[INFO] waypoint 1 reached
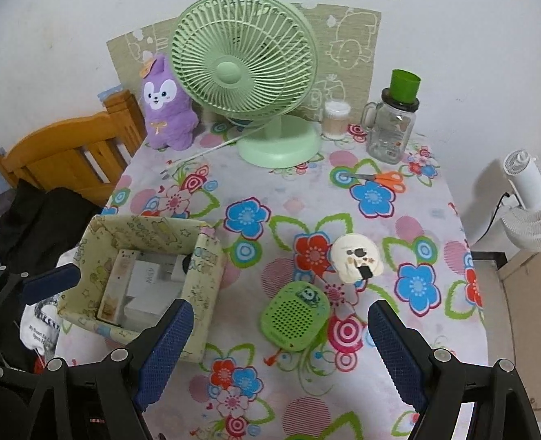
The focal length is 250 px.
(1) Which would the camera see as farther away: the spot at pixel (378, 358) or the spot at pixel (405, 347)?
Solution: the spot at pixel (378, 358)
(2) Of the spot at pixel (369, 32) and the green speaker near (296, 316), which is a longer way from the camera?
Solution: the spot at pixel (369, 32)
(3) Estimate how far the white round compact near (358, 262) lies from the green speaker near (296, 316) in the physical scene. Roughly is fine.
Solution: 0.11 m
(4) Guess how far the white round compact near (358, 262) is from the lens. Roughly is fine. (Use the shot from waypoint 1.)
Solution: 0.33 m
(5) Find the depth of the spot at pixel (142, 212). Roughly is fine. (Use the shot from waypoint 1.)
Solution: 0.43 m
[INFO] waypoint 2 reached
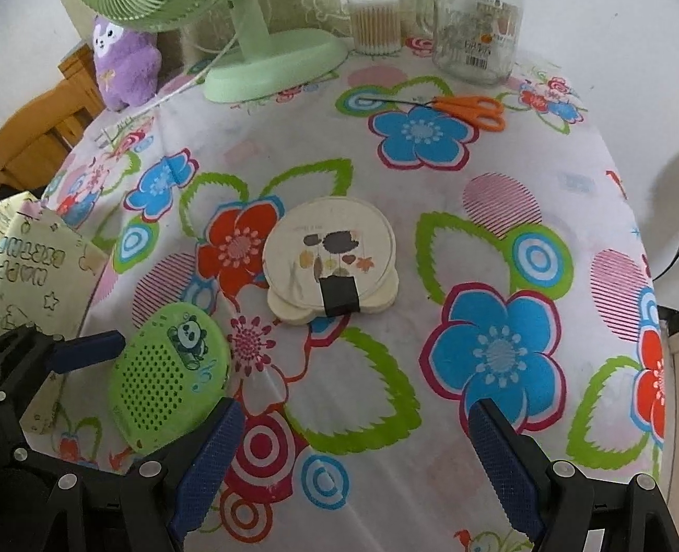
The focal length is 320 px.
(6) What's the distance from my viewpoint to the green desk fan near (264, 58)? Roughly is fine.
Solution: 0.29 m
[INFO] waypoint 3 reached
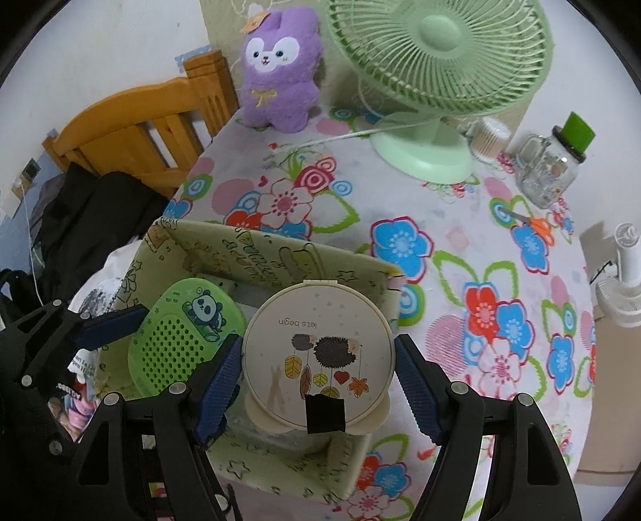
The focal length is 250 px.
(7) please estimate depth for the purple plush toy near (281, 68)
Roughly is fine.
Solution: 0.26 m
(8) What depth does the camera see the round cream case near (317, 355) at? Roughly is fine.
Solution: 0.11 m
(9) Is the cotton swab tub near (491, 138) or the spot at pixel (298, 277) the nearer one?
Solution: the spot at pixel (298, 277)
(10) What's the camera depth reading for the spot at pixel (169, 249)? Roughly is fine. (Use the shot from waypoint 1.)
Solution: 0.34 m
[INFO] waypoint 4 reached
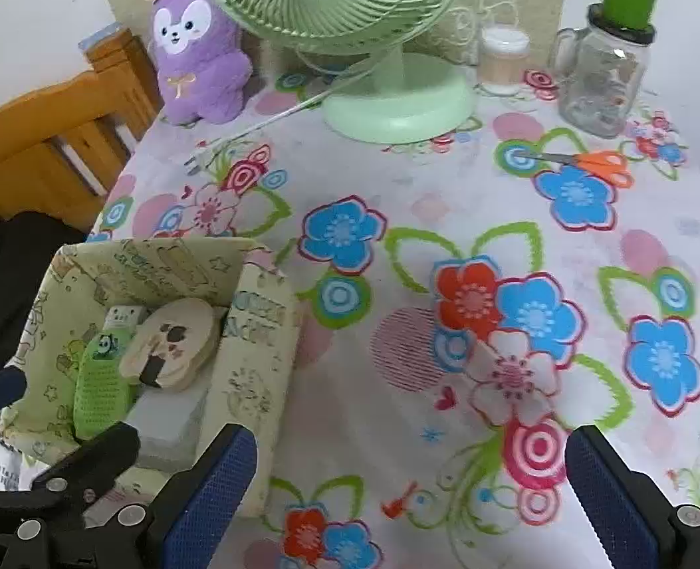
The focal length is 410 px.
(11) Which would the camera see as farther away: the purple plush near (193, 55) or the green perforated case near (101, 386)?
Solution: the purple plush
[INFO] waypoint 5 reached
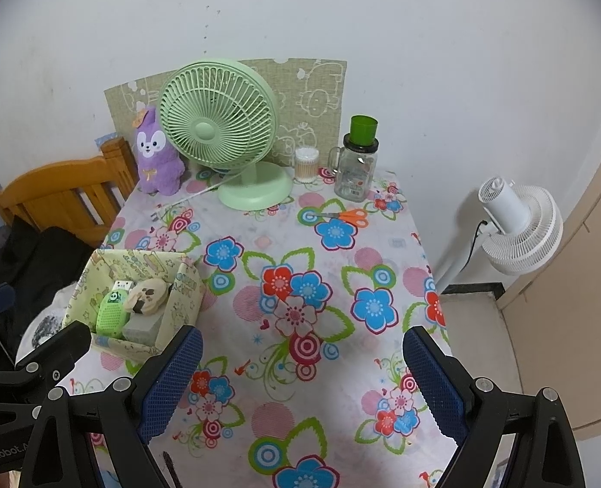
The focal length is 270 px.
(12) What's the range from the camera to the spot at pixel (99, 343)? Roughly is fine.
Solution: 0.26 m
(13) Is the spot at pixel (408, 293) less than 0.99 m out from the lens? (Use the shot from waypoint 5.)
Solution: yes
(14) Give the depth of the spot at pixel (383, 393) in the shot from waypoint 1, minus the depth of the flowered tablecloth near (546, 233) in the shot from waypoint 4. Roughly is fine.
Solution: -0.08 m
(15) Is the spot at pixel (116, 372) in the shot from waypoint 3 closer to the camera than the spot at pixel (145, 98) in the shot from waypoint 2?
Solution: yes
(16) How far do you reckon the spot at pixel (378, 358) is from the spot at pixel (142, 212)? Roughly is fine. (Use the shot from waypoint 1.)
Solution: 0.46 m
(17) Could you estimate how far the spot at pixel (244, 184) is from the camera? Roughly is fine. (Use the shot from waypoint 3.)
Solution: 0.31 m
